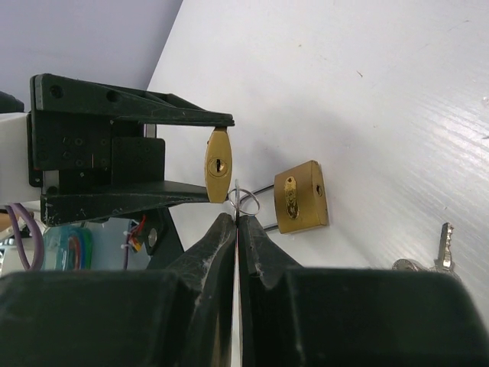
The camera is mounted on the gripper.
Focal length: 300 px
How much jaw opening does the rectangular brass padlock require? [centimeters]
Approx. 4.6 cm.
